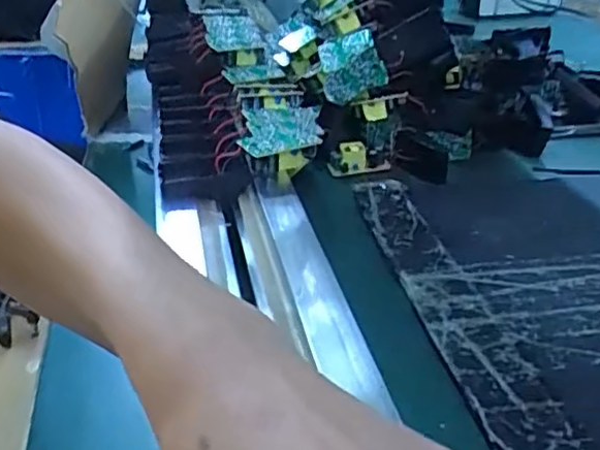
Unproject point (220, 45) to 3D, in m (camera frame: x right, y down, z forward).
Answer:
(-0.093, -0.210, 0.785)

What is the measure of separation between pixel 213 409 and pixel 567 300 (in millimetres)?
386

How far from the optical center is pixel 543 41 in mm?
883

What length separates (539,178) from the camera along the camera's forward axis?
72.9 centimetres

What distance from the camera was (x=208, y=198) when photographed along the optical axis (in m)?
0.54

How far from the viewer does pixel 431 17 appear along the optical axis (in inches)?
31.49

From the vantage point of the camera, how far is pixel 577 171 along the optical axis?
0.73 m

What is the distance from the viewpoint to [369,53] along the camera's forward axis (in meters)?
0.75

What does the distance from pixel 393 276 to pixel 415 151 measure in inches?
9.28

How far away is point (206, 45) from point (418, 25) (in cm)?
25.0

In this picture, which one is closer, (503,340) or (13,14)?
(503,340)

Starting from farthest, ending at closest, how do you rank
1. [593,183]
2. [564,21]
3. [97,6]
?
[564,21]
[97,6]
[593,183]

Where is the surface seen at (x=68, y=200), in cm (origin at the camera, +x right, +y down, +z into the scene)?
(-10.0, -1.1, 28.6)

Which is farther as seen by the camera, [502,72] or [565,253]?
[502,72]

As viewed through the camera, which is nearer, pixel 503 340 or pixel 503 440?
pixel 503 440

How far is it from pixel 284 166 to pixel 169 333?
1.192 ft

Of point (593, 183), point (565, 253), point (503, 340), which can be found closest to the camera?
point (503, 340)

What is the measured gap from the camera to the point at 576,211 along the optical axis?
2.076ft

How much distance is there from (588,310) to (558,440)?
14.1 centimetres

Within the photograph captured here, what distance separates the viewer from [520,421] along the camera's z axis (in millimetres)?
400

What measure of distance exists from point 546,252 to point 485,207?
0.353 ft

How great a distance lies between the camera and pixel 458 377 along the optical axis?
1.418ft

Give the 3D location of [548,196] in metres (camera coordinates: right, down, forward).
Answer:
(0.243, -0.028, 0.672)
